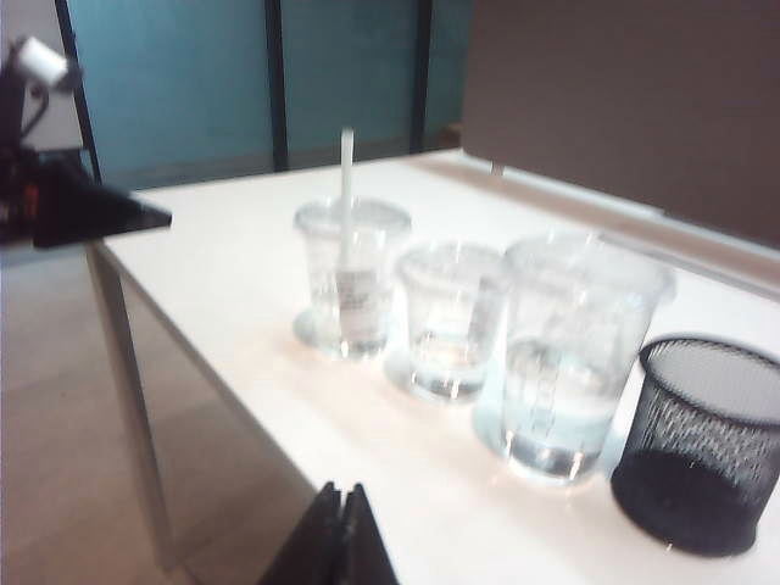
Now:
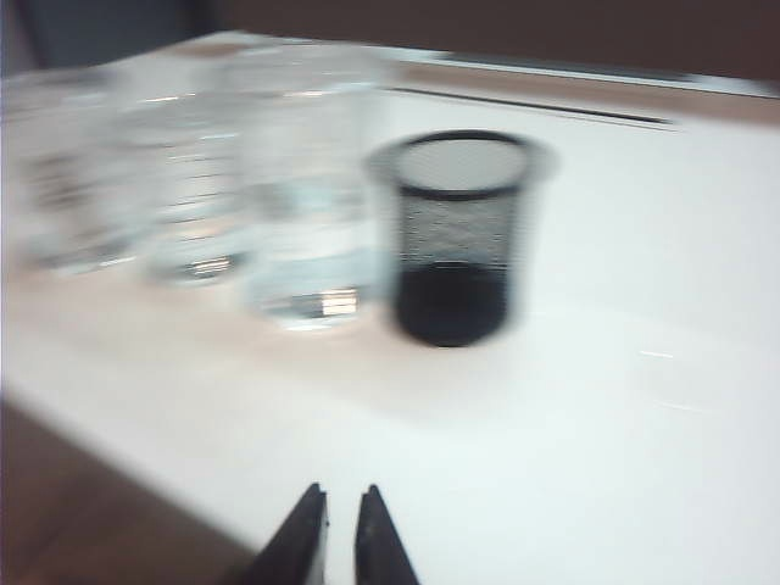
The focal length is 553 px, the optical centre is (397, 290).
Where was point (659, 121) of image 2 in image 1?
out of view
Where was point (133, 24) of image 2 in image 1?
[364, 116]
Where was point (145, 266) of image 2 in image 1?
[388, 369]
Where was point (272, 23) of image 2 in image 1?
[505, 155]
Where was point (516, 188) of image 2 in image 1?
out of view
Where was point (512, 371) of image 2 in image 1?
out of view
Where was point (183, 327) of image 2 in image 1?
[419, 439]
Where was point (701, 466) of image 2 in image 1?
out of view
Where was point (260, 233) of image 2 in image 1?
[513, 383]
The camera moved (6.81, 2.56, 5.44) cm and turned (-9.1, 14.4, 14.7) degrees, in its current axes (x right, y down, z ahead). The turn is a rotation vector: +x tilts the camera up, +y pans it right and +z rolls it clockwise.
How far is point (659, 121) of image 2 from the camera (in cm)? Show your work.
Same point in image 1: out of view, so can't triangulate
Depth by eye ≈ 60.0 cm
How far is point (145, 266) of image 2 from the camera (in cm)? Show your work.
Same point in image 1: (388, 369)
Lens distortion: small
With the camera's turn undone = (388, 369) rotated by (9.1, -14.4, -14.7) degrees = (257, 300)
Disparity in x = 257 − 145 = 112 px
Pixels from centre = 257 − 397 = -140 px
Depth = (focal length × move right − pixels from centre × move ahead) ÷ disparity = (553 × 6.81 − (-140) × 5.44) ÷ 112 = (3765.93 − (-761.6)) ÷ 112 = 4527.53 ÷ 112 = 40.4 cm
